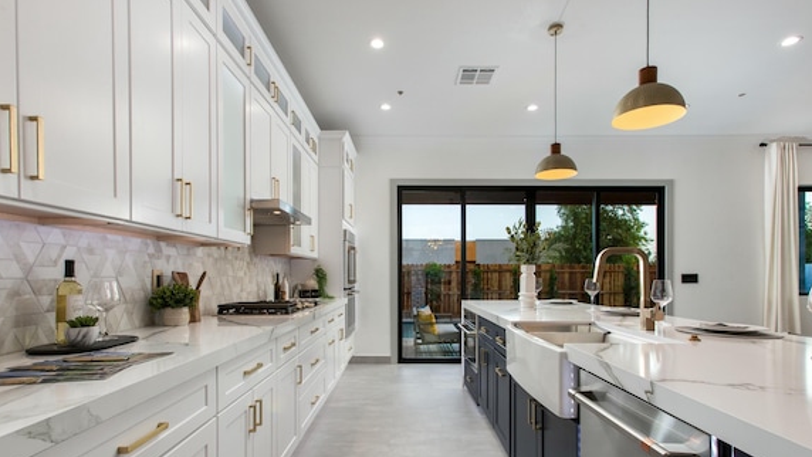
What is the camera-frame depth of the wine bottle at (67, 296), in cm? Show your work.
Edges: (72, 259), (61, 343)
True size parallel to the image plane ~ 28.6 cm
Size in pixels = sqrt((72 - 61)**2 + (343 - 259)**2) = 85 px
Focal length ~ 400 px
Distance from the camera = focal length * true size / size in pixels = 400 * 28.6 / 85 = 134.6 cm
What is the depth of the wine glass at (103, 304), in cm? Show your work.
Edges: (103, 276), (103, 336)
True size parallel to the image plane ~ 21.0 cm
Size in pixels = 336 - 276 = 60 px
Distance from the camera = focal length * true size / size in pixels = 400 * 21.0 / 60 = 140.0 cm
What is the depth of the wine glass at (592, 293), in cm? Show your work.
Edges: (591, 278), (591, 306)
True size parallel to the image plane ~ 20.3 cm
Size in pixels = 306 - 278 = 28 px
Distance from the camera = focal length * true size / size in pixels = 400 * 20.3 / 28 = 290.0 cm
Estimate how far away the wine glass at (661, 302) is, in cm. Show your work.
Edges: (661, 278), (661, 320)
True size parallel to the image plane ~ 18.5 cm
Size in pixels = 320 - 278 = 42 px
Distance from the camera = focal length * true size / size in pixels = 400 * 18.5 / 42 = 176.2 cm
